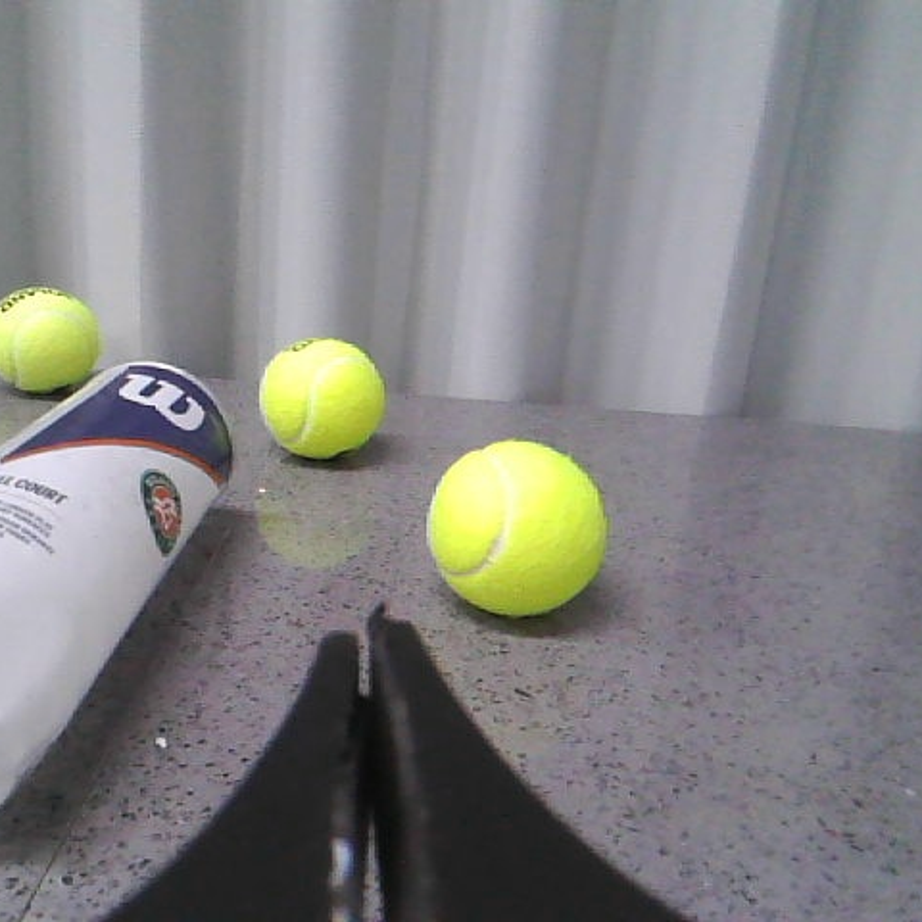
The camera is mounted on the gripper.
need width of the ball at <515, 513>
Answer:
6.6 centimetres
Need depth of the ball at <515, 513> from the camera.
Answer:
33.7 centimetres
